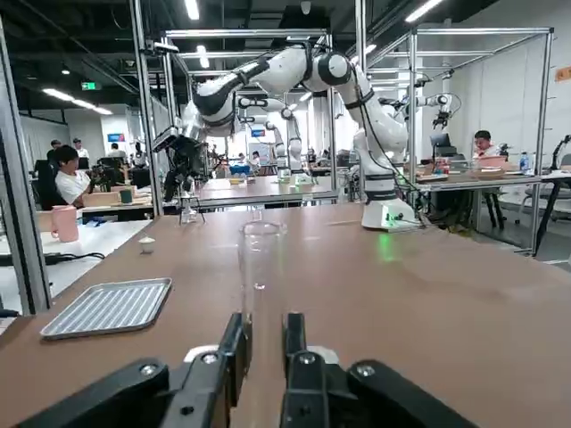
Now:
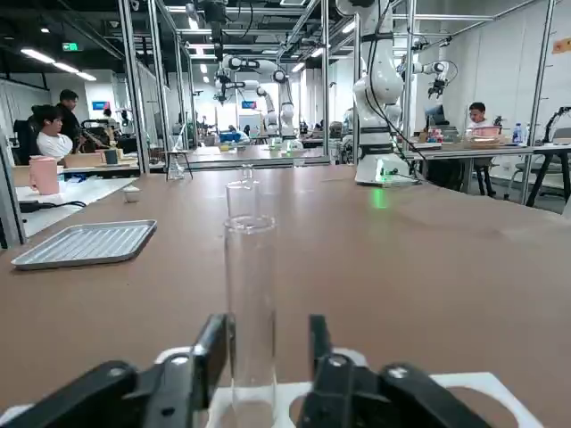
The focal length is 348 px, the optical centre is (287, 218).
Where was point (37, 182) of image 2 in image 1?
[57, 229]
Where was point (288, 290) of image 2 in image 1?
hidden
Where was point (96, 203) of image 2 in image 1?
[114, 256]
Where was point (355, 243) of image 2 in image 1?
[361, 308]
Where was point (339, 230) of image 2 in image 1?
[346, 290]
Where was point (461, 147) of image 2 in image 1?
[468, 178]
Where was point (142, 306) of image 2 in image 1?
hidden
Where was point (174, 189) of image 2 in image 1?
[187, 235]
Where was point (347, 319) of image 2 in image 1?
hidden
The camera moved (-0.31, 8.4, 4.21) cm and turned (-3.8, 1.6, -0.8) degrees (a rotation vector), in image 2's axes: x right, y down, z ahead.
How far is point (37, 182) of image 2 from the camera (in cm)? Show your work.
In image 1: (57, 229)
Lens distortion: small
Corrected for the turn = (57, 229) rotated by (3.8, -1.6, 0.8) degrees = (43, 203)
Disparity in y = 203 - 182 = 21 px
Pixels from centre = 203 - 218 = -15 px
Depth = (focal length · move down - pixels from centre · move ahead) / disparity = (348 · 8.4 - (-15) · 4.21) / 21 = (2923.2 - (-63.15)) / 21 = 2986.35 / 21 = 142.2 cm
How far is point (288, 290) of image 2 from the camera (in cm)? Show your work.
In image 1: hidden, so can't triangulate
Depth by eye ≈ 47.0 cm
